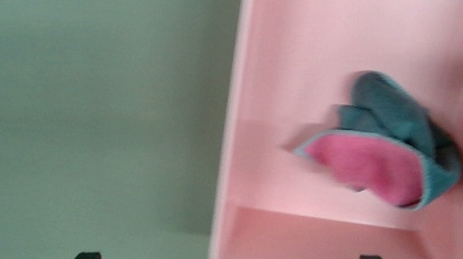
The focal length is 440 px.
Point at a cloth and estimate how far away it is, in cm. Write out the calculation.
Pixel: (384, 156)
Endpoints: (338, 110), (437, 196)
Size in pixels = sqrt((437 - 338)^2 + (196 - 110)^2) = 131 px
Physical size: about 12.7 cm
Depth = focal length * physical size / size in pixels = 440 * 12.7 / 131 = 42.7 cm
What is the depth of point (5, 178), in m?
0.494
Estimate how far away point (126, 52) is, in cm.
44.7
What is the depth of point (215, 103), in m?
0.462
